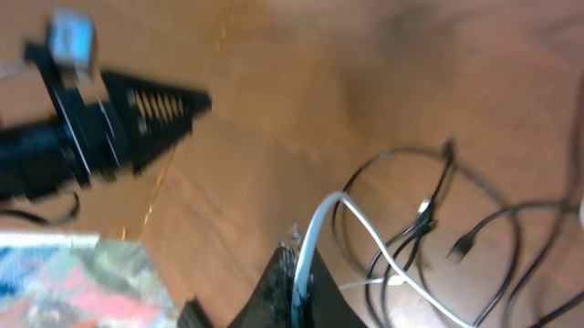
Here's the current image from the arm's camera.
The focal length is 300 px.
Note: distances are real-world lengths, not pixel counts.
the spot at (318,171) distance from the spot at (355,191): 79 mm
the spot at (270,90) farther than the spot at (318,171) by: 137 mm
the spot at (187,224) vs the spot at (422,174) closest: the spot at (422,174)
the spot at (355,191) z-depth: 446 mm
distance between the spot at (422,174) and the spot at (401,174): 29 mm
